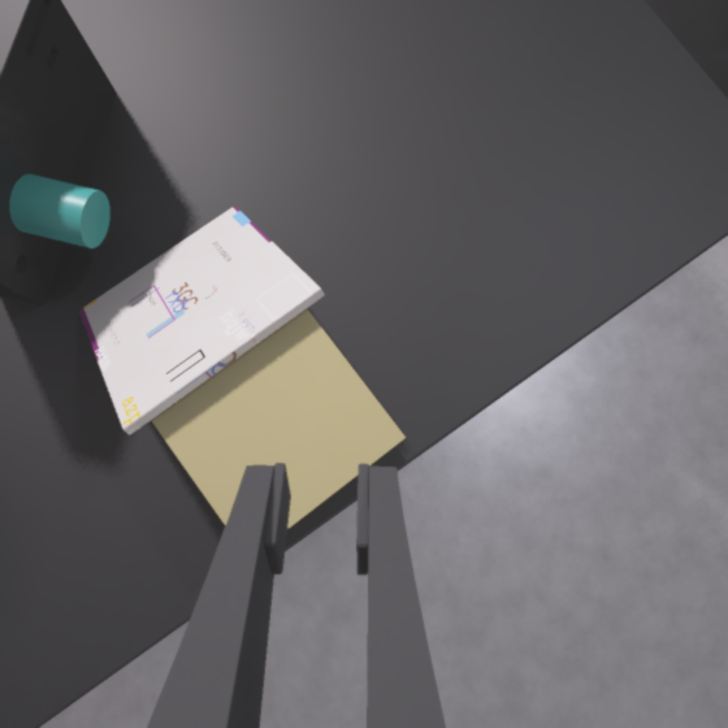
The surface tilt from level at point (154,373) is 37°.
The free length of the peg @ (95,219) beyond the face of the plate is 1.5 inches.
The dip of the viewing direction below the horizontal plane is 80°.
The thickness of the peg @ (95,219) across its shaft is 1.3 inches.
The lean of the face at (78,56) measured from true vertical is 0°.
